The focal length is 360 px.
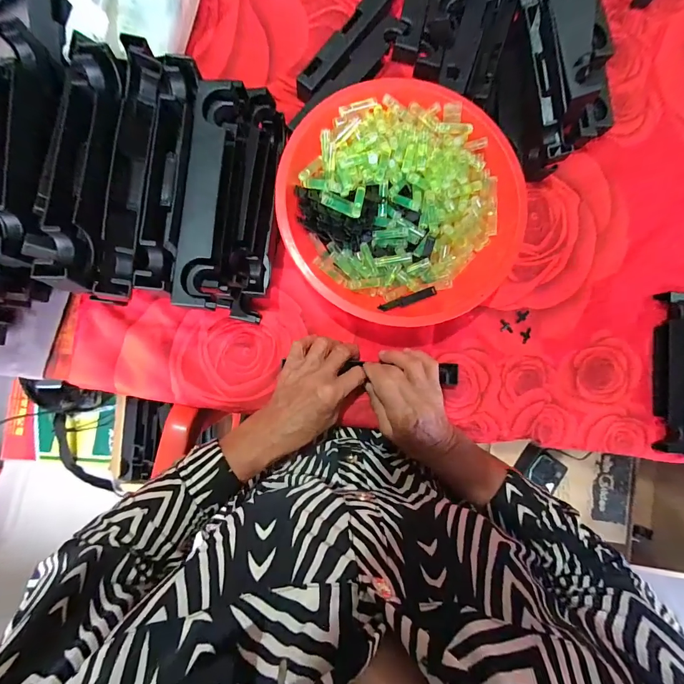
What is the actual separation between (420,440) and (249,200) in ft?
0.964

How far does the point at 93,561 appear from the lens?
0.272m

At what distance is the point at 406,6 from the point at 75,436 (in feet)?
3.215

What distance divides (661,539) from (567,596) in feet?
3.191

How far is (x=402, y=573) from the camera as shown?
8.43 inches

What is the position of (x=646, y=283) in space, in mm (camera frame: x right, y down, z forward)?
(400, -77, 470)

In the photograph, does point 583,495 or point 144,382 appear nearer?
point 144,382

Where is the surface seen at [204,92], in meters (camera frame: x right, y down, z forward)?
(-0.116, -0.210, 0.301)

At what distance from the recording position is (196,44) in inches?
16.58

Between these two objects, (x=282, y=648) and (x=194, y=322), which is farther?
(x=194, y=322)

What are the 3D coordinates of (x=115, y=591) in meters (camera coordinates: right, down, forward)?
(-0.172, 0.189, 0.271)

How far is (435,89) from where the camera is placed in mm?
373

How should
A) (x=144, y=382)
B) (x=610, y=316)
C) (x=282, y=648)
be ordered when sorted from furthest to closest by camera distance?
(x=610, y=316), (x=144, y=382), (x=282, y=648)

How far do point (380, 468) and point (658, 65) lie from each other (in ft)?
2.122

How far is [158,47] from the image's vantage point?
378 mm

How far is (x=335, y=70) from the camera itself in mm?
414

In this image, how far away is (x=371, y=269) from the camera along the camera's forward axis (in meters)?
0.395

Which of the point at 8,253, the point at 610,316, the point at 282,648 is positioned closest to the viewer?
the point at 282,648

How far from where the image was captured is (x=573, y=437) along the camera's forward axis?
0.449m

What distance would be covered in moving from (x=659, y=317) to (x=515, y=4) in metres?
0.410

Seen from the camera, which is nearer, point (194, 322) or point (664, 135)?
point (194, 322)

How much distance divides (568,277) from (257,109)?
0.412 meters

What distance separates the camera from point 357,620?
18.0 cm
